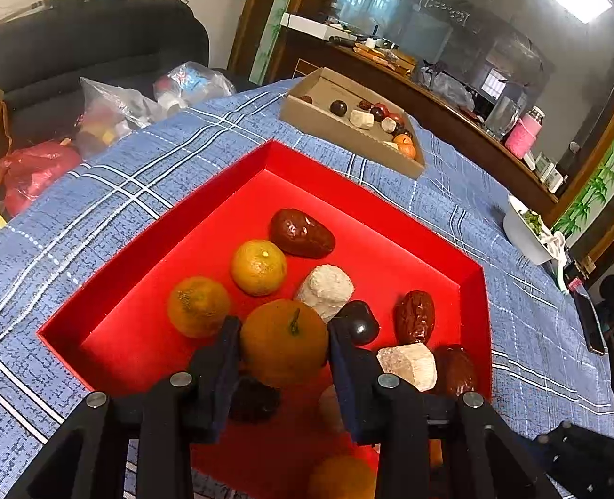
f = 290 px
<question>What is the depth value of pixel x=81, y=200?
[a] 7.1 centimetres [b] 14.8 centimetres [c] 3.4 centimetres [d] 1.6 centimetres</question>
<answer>b</answer>
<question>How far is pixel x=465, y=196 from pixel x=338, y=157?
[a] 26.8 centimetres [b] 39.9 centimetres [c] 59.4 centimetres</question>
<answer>a</answer>
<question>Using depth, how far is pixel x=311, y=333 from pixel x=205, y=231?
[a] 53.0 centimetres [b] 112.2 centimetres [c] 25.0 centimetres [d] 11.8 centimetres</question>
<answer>d</answer>
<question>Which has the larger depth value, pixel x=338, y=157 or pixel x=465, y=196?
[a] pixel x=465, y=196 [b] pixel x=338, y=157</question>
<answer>a</answer>
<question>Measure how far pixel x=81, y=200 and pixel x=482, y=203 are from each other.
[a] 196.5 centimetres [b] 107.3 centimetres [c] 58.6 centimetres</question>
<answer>c</answer>
